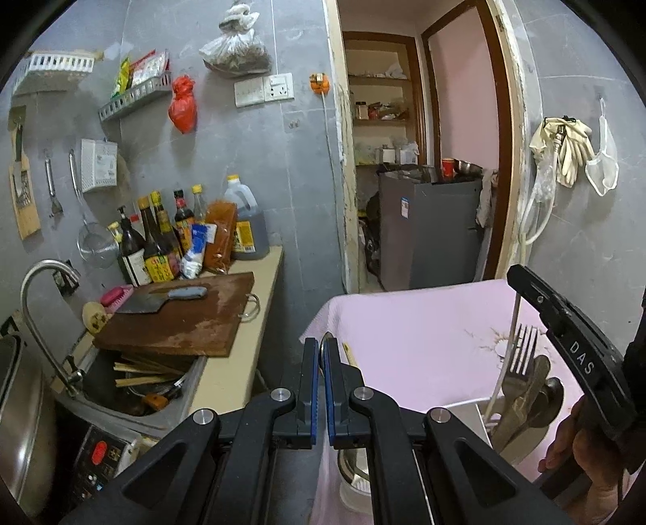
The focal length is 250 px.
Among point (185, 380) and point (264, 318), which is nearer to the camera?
point (185, 380)

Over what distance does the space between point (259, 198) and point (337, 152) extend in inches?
10.86

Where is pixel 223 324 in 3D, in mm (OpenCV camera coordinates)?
(-173, 77, 422)

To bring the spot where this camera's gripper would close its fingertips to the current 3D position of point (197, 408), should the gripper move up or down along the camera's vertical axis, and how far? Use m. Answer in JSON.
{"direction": "down", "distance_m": 0.150}

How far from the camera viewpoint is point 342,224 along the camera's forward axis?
0.782m

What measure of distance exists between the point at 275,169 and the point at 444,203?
0.876 m

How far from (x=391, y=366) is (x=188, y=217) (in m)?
0.699

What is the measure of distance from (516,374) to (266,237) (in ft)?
2.302

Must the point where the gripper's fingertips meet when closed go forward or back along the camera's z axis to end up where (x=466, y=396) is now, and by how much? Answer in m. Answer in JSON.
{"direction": "forward", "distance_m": 0.153}

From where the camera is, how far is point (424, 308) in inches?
18.00

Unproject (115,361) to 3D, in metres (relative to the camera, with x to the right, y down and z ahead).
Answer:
(-0.482, 0.190, 0.419)

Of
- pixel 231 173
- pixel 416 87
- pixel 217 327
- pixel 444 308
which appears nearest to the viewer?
pixel 217 327

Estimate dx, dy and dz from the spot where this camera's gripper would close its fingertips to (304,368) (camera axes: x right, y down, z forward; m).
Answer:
(-0.005, -0.002, -0.042)

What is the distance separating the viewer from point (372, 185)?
6.238ft

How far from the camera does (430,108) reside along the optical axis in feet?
4.766

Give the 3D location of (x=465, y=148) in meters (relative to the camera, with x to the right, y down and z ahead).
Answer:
(0.936, -0.850, 1.220)

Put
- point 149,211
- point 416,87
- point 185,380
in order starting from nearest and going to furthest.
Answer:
1. point 185,380
2. point 149,211
3. point 416,87

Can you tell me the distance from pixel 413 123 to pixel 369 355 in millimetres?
2040

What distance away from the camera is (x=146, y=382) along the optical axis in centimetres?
42.0

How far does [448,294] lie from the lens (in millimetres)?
484

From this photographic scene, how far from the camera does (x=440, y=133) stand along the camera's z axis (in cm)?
146.9

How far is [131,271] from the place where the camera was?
577 millimetres

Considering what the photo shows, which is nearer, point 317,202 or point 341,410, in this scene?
point 341,410

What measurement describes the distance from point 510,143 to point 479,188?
43.7 centimetres

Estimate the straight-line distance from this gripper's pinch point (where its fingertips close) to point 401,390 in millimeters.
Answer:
248

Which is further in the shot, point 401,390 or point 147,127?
point 147,127

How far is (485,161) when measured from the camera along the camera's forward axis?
1.052m
